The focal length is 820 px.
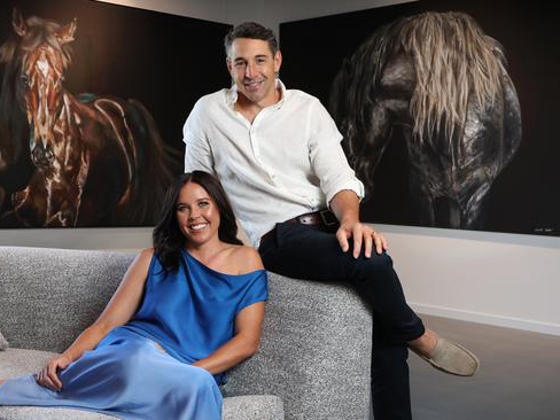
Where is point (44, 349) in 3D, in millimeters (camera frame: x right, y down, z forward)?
(-926, 548, 3178)

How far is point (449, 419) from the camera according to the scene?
3961 millimetres

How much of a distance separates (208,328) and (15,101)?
15.0ft

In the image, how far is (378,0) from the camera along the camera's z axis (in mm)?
7462

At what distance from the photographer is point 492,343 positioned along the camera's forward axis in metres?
5.94

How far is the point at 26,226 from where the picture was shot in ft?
22.3

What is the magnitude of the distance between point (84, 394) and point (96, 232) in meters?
5.03

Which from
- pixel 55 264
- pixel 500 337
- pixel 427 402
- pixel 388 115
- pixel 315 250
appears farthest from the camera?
pixel 388 115

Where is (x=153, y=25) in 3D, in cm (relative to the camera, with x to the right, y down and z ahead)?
(-120, -174, 769)

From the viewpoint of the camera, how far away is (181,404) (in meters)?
2.29

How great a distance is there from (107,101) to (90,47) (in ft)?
1.63

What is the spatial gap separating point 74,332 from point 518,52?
15.1 feet

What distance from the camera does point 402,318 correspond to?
271 centimetres

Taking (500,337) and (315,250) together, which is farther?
(500,337)

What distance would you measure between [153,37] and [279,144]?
16.5 ft

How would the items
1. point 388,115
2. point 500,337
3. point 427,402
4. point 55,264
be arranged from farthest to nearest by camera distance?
point 388,115 → point 500,337 → point 427,402 → point 55,264

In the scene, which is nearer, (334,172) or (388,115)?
(334,172)

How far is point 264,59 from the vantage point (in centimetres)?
293

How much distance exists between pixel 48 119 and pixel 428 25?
3.33 meters

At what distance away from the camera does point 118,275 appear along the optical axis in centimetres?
313

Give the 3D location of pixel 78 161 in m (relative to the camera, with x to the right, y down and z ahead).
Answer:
(-1.76, -0.43, 7.09)

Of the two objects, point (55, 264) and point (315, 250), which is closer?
point (315, 250)

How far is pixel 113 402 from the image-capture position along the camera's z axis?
7.73 ft
